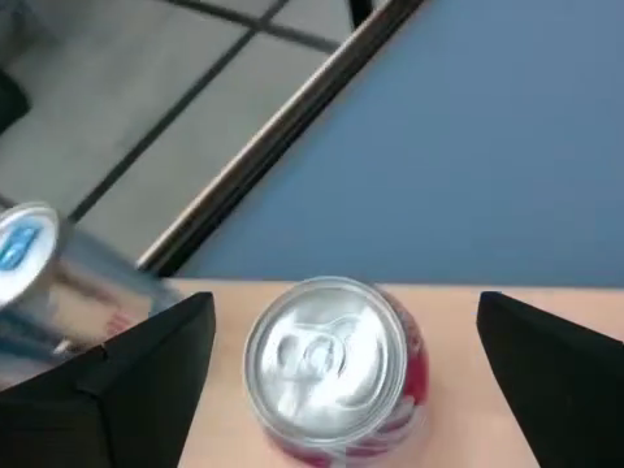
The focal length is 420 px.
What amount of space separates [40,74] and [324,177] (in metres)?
2.613

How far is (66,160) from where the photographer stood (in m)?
1.865

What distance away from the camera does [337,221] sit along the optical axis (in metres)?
0.380

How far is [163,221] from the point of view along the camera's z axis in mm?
1504

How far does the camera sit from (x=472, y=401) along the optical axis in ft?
0.757

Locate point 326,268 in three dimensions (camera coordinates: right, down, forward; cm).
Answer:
(1.2, 2.9, 35.8)

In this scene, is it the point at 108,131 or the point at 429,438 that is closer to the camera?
the point at 429,438

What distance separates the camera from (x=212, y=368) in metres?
0.300

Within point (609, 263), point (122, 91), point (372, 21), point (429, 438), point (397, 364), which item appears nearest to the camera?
point (397, 364)

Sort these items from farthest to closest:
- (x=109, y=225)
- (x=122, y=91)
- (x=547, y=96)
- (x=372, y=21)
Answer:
(x=122, y=91), (x=109, y=225), (x=372, y=21), (x=547, y=96)

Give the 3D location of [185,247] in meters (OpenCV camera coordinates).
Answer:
(-0.116, 0.013, 0.385)

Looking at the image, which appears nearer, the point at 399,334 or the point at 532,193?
the point at 399,334

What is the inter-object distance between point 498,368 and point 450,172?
0.970ft

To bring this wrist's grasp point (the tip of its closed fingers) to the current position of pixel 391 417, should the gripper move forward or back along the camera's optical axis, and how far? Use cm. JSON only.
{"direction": "forward", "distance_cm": 2.4}

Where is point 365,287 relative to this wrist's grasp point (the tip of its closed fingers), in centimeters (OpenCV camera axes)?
(1.0, 0.0, 4.3)

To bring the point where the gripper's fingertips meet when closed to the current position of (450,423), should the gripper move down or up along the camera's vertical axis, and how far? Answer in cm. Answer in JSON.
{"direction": "down", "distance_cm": 8.3}

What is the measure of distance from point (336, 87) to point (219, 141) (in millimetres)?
1255

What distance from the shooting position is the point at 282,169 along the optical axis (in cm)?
43.1

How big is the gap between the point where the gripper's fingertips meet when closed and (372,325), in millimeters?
40

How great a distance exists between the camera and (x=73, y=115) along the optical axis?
2039 mm

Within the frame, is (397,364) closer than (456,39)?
Yes

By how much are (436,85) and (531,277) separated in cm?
22.0

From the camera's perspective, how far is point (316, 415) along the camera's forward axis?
137mm

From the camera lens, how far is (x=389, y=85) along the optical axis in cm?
44.2

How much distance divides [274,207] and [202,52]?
71.34 inches

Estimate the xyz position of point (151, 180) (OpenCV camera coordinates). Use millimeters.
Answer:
(-625, -210, 1628)

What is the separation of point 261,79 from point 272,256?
1.504 m
